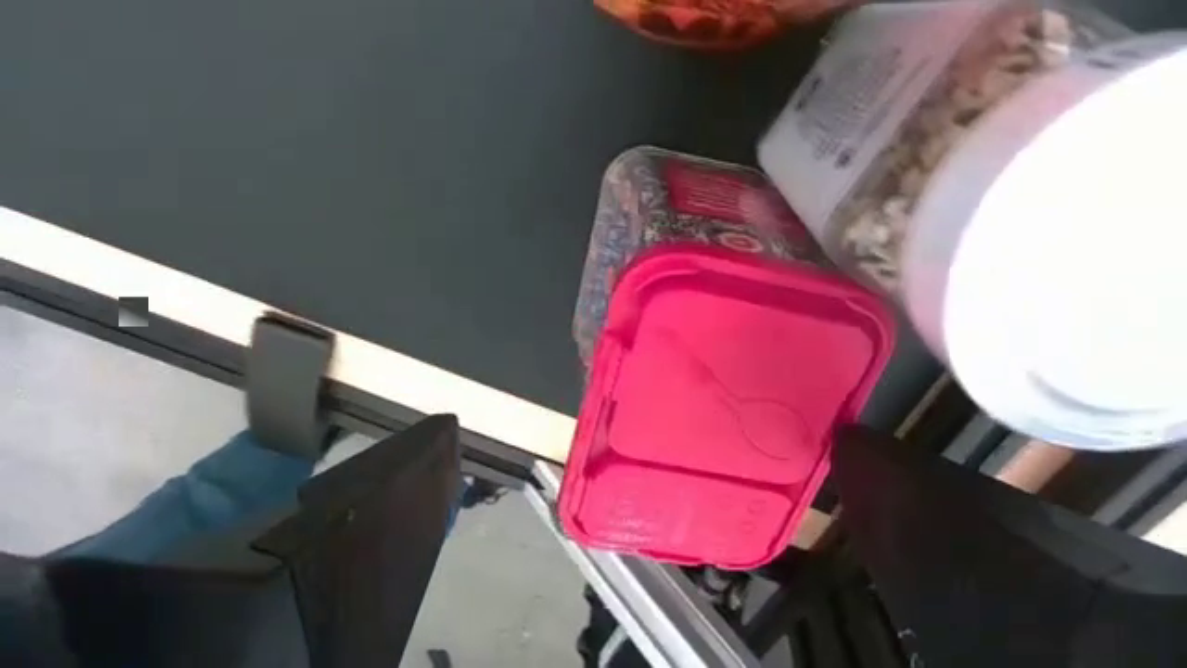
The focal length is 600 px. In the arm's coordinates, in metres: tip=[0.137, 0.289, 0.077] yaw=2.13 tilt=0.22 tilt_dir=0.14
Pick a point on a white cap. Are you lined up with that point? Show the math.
White cap: pixel (1045, 253)
Spot straight below the gripper: (654, 438)
Offset right in the picture: about 0.037 m
Offset up in the picture: about 0.050 m
Picture right, in the arm's axes = (cos(yaw), sin(yaw)) = (cos(2.13), sin(2.13)) = (-0.531, 0.848)
Picture up, in the arm's axes = (-sin(yaw), cos(yaw)) = (-0.848, -0.531)
Move = offset right * picture right + offset up * picture up = 0.037 * (-0.531, 0.848) + 0.050 * (-0.848, -0.531) = (-0.062, 0.005) m
Target = tip + move = (0.137, 0.289) + (-0.062, 0.005) = (0.075, 0.294) m
Distance to move = sqrt((-0.062)^2 + 0.005^2) = 0.062 m
Lined up (within 0.02 m)? 0.062 >= 0.02, so no
